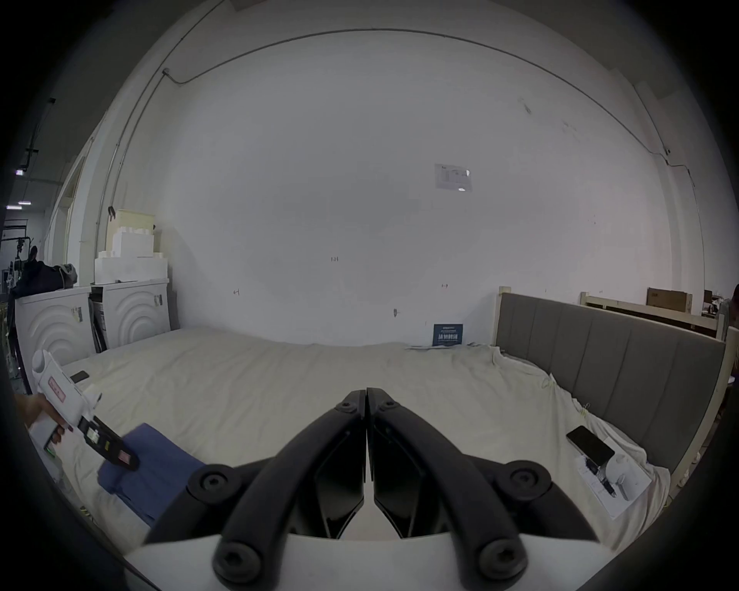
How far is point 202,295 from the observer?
4.035 feet

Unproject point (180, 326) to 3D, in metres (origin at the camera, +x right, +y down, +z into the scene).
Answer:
(-1.460, 0.234, 1.262)

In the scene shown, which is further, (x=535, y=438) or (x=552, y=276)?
(x=552, y=276)

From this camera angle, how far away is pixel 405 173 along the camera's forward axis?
1.110 metres

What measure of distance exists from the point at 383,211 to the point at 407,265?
32.7cm

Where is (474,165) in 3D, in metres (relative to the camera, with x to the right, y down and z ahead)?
(0.635, -0.797, 1.083)

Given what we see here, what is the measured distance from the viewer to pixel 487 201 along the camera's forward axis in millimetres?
1105

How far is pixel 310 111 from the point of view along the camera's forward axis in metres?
1.071

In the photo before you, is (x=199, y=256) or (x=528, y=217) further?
(x=199, y=256)

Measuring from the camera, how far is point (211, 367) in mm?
694

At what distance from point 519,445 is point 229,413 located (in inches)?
29.23

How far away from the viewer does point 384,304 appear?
1.188 metres

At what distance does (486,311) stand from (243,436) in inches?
50.22

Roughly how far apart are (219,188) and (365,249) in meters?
1.111

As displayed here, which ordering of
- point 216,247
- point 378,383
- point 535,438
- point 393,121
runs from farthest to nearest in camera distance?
point 216,247 → point 393,121 → point 378,383 → point 535,438

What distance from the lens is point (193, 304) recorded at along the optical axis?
4.066ft

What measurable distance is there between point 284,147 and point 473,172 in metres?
1.182

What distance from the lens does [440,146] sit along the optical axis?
1.079 meters

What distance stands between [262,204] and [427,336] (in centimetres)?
125.0

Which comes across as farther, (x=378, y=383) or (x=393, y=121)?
(x=393, y=121)

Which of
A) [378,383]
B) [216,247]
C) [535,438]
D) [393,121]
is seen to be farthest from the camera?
[216,247]

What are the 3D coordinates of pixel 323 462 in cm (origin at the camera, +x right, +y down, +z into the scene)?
(-1.5, 5.3, 5.5)

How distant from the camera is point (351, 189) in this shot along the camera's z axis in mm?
1131
